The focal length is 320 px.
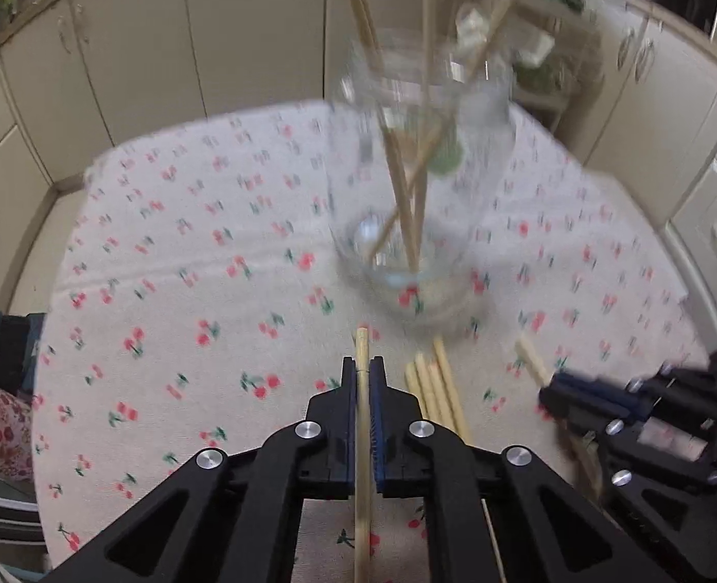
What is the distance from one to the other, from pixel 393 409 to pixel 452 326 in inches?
3.47

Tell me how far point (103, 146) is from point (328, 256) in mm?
1139

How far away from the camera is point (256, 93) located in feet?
2.584

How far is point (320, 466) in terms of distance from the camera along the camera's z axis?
2.74 inches

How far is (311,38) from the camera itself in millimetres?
663

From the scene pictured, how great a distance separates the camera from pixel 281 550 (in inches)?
1.66

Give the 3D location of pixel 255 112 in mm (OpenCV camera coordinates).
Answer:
(-107, -185, 279)

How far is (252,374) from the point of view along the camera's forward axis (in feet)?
0.479

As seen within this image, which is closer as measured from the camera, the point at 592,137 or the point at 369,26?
the point at 369,26

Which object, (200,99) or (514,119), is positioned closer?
(514,119)

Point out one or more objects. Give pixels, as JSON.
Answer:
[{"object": "jar", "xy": [411, 199]}]

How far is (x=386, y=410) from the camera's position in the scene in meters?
0.091

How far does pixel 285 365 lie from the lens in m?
0.151

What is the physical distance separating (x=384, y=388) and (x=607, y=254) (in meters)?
0.237

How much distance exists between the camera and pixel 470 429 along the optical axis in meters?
0.137

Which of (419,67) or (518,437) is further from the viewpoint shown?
(518,437)

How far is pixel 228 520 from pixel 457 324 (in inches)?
5.76

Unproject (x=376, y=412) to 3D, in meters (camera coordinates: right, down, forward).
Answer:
(0.005, 0.036, 0.090)
